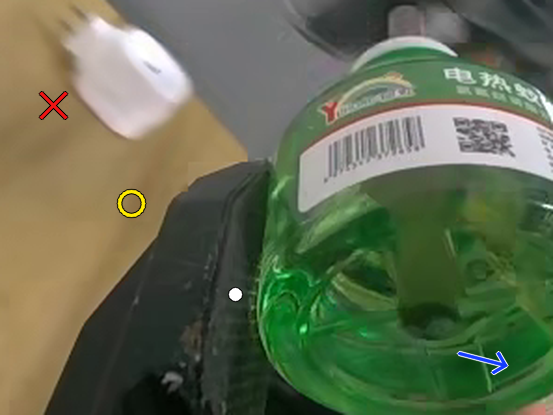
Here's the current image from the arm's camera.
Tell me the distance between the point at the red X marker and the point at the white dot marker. 39.9 centimetres
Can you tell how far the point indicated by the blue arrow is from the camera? 9.1 centimetres
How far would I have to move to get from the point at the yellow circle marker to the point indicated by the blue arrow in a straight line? 37.4 centimetres
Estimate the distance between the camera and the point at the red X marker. 45.1 centimetres
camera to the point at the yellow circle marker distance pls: 44.7 centimetres
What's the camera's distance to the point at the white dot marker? 8.0 centimetres
